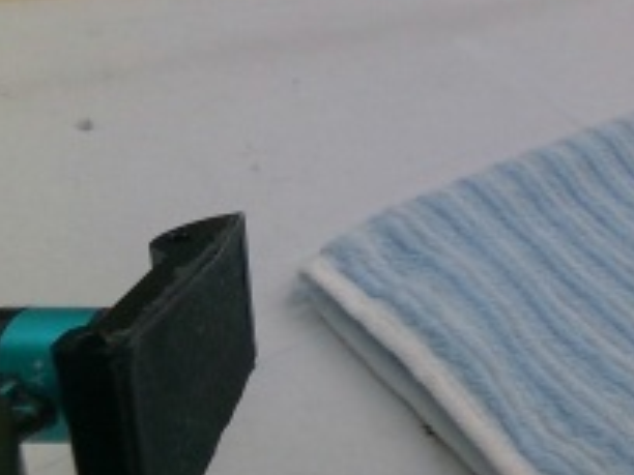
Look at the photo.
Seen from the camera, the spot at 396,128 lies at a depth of 26.9 cm.
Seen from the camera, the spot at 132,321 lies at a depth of 7.3 cm.
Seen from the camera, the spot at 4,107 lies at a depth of 24.5 cm.
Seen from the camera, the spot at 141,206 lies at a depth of 21.7 cm.
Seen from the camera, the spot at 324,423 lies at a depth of 16.8 cm.
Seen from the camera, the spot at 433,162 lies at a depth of 25.5 cm.
